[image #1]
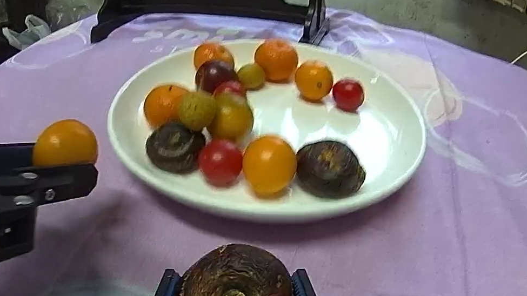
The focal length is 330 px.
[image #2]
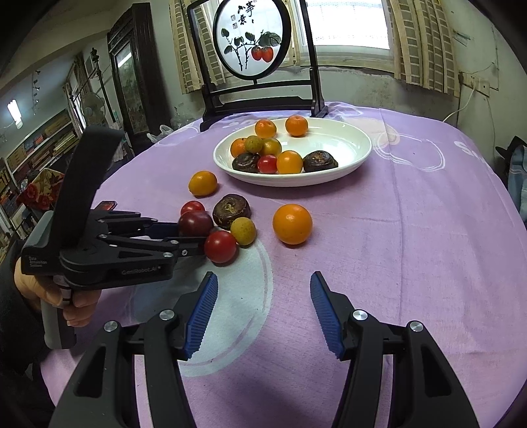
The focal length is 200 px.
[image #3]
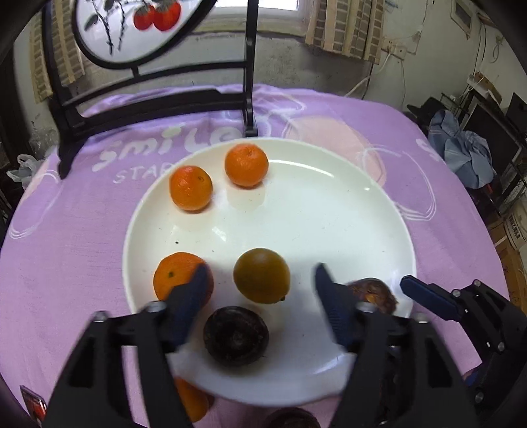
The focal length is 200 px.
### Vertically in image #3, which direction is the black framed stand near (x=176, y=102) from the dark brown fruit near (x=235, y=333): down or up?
Up

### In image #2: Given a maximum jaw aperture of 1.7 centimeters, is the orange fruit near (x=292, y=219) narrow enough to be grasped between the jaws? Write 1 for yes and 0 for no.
0

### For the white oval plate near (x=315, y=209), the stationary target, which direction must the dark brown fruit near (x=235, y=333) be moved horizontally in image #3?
Right

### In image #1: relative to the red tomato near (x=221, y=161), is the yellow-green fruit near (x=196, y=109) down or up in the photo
Up

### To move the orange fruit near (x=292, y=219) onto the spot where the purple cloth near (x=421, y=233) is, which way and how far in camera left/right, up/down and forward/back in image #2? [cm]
14.3 centimeters to the right / 1.5 centimeters down / 0.9 centimeters back

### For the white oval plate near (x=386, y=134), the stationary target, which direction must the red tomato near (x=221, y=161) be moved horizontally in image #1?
Right

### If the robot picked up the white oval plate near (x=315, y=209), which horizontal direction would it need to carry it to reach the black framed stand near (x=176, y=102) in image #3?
Left

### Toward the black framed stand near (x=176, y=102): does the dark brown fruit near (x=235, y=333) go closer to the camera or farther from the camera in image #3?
Farther

